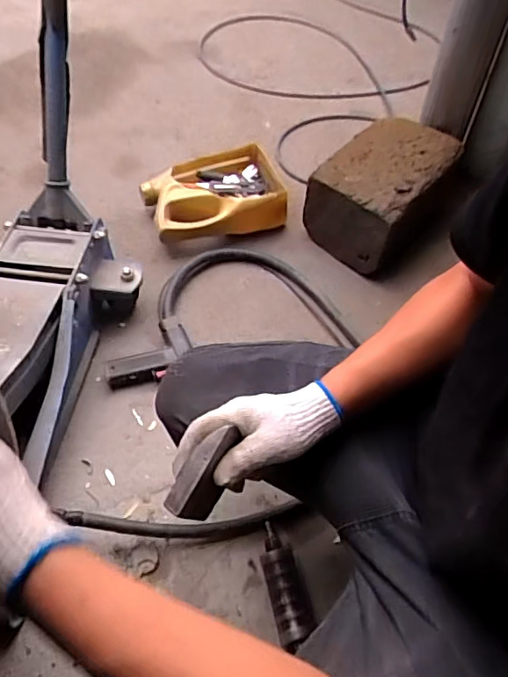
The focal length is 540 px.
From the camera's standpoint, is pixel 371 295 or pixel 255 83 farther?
pixel 255 83

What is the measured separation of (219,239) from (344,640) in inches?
34.19

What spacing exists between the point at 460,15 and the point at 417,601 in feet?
3.467

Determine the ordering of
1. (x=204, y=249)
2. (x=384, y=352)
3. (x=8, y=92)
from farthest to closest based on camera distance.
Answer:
(x=8, y=92), (x=204, y=249), (x=384, y=352)

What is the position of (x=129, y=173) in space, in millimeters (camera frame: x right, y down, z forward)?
(-302, -400, 1299)

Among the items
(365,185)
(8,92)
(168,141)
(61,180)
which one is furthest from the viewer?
(8,92)

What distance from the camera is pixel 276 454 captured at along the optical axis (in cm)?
48.3

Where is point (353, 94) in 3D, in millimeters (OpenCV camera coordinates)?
(284, -695, 1528)

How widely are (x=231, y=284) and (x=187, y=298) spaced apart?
97 mm

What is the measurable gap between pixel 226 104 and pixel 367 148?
21.33 inches

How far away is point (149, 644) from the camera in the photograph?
276mm

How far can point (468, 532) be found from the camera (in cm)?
38.4

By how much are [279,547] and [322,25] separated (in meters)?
1.722

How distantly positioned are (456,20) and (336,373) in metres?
0.888

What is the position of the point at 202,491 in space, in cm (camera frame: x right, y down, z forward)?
(-4.6, 13.7, 48.0)

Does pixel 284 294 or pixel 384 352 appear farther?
pixel 284 294

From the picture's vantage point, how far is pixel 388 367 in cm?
51.1

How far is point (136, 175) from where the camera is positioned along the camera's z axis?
1.304 m

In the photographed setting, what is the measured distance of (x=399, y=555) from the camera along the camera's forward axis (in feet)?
1.562

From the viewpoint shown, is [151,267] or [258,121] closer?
[151,267]

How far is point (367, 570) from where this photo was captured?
48.5 cm

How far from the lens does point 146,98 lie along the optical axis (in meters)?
1.479

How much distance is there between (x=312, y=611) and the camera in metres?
0.718
